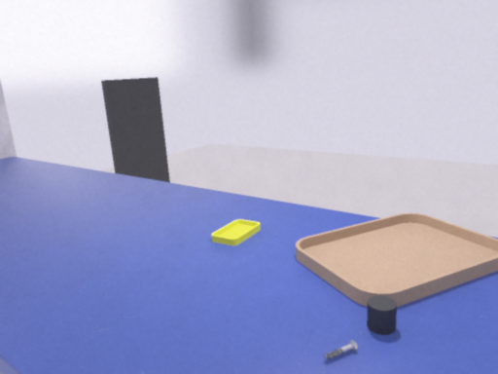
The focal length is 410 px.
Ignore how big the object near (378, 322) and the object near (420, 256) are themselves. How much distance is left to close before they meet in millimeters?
21

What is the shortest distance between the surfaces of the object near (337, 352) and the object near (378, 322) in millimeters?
35

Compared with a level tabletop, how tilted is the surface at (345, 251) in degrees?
0

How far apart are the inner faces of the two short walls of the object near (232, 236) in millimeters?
81

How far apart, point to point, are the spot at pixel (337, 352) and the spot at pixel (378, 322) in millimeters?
61

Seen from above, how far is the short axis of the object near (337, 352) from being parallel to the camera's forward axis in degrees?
26

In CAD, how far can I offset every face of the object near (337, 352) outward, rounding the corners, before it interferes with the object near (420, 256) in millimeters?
80

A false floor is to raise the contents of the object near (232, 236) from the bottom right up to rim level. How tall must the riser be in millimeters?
8

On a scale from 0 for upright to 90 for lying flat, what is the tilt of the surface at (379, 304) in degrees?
89

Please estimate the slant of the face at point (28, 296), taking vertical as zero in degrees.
90

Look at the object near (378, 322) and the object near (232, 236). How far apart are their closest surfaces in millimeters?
284

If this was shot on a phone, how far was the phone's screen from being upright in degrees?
15

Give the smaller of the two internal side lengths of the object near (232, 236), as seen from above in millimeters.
46

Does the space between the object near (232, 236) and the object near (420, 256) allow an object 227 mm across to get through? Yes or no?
No.

